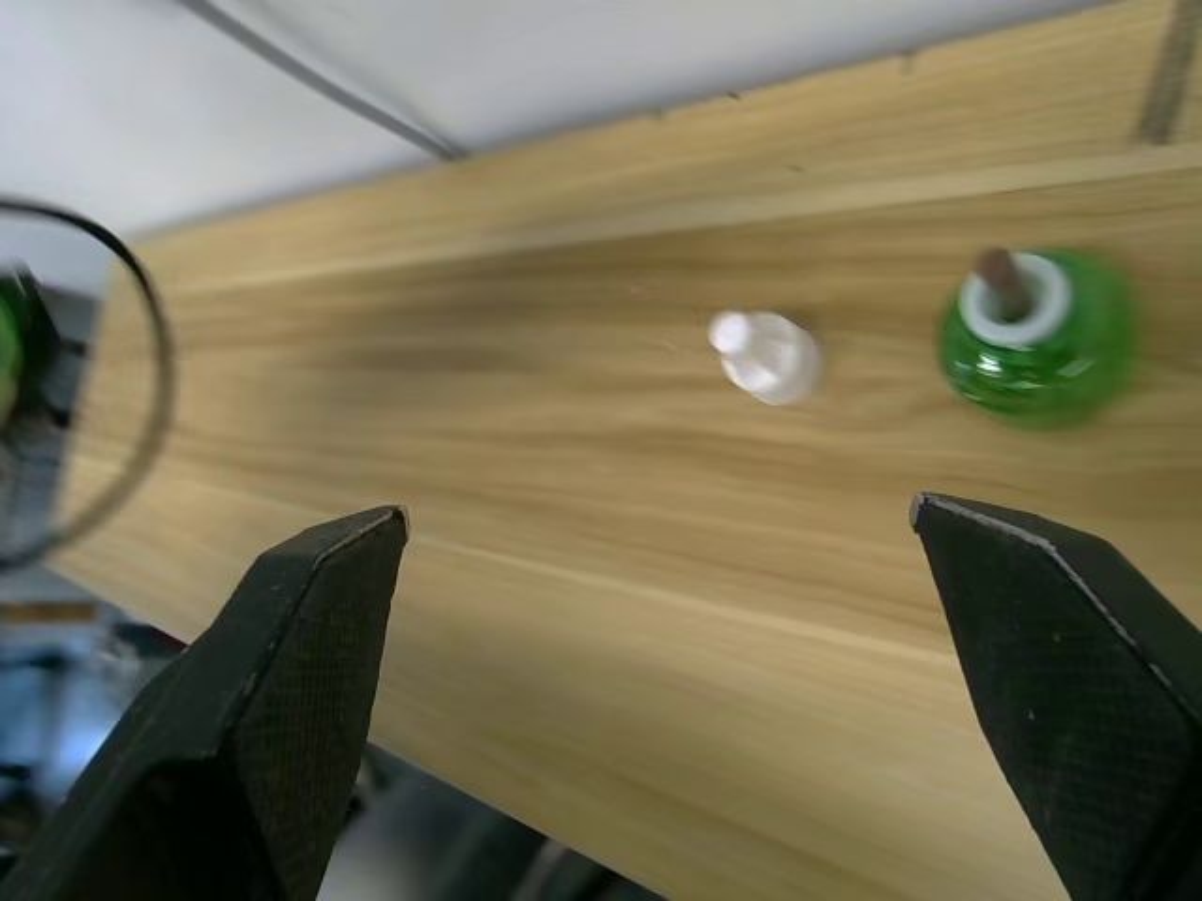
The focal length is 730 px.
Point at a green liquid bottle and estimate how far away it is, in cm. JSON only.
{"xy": [1037, 342], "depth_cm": 16.6}
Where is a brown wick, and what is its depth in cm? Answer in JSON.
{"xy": [996, 263], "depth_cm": 15.9}
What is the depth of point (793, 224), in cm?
25.6
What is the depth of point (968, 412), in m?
0.211
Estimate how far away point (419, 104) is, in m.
0.350
